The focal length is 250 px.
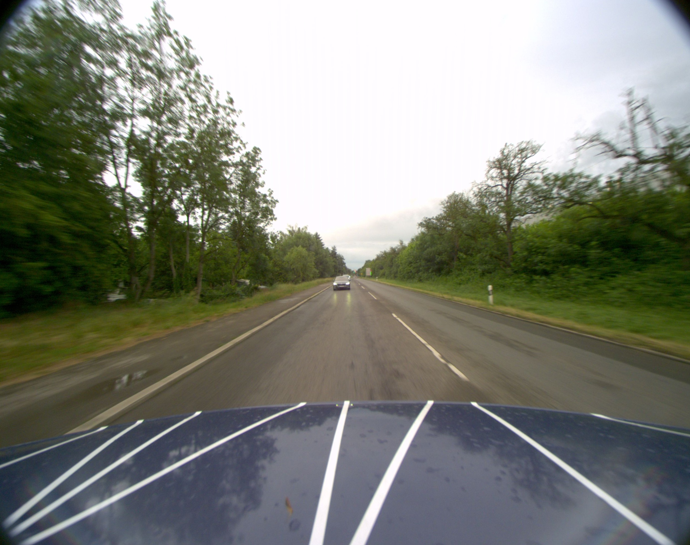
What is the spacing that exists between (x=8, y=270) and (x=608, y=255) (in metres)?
20.4

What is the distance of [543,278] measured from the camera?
1516 centimetres

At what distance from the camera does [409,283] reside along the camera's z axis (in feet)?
122

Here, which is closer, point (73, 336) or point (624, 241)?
point (73, 336)

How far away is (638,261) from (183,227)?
102 feet

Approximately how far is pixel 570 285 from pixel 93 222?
19.0 meters

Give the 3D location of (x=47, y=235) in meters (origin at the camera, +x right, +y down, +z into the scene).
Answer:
(-7.79, -0.96, 6.59)

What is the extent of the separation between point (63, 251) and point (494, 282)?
22808 millimetres

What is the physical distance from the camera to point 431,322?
8.59 metres

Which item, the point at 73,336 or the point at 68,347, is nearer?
the point at 68,347

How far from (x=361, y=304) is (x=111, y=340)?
994cm

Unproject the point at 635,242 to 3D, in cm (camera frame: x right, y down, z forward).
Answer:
(1383, -143, 1167)

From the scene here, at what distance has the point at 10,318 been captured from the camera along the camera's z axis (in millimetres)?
6506

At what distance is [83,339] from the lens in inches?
223

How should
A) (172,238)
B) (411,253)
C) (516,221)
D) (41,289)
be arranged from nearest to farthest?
(41,289)
(516,221)
(172,238)
(411,253)

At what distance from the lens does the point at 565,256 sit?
14.2m

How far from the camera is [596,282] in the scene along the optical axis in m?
11.0

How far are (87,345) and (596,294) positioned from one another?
17156mm

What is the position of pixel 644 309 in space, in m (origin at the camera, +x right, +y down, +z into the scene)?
(9.81, 1.22, 7.97)

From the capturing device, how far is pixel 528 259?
50.0ft

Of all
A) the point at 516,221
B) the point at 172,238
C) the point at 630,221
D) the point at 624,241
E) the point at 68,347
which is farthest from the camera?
the point at 172,238

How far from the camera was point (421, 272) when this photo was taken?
115 feet

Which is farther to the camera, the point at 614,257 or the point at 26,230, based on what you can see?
the point at 614,257
